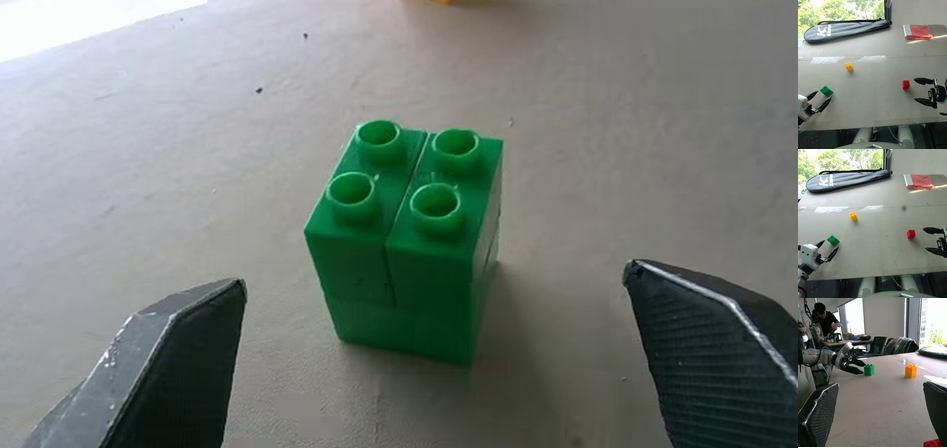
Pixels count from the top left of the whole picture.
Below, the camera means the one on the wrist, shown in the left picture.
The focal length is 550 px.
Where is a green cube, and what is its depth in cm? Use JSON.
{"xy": [407, 240], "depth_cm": 10.1}
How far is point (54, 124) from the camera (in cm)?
21.2
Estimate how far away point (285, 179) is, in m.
0.17
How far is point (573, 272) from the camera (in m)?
0.14
